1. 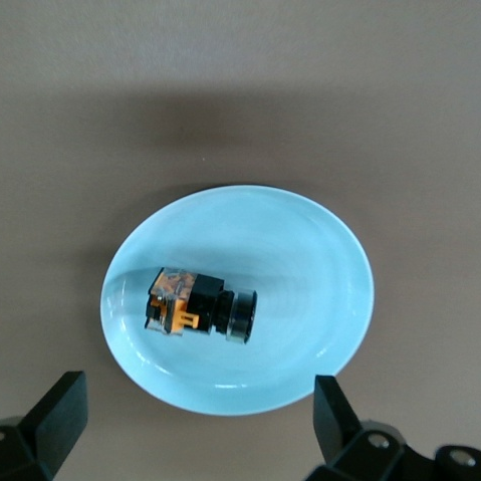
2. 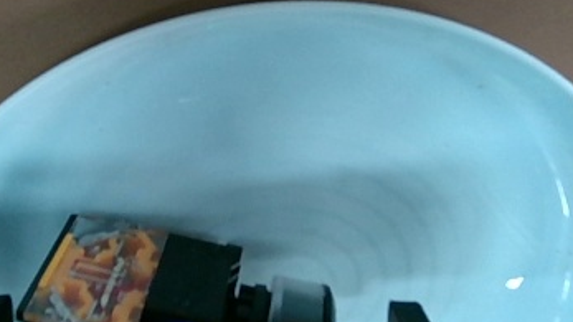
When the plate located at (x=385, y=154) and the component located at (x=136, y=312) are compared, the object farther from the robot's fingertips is the plate.
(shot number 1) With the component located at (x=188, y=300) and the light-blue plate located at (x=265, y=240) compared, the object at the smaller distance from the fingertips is the component.
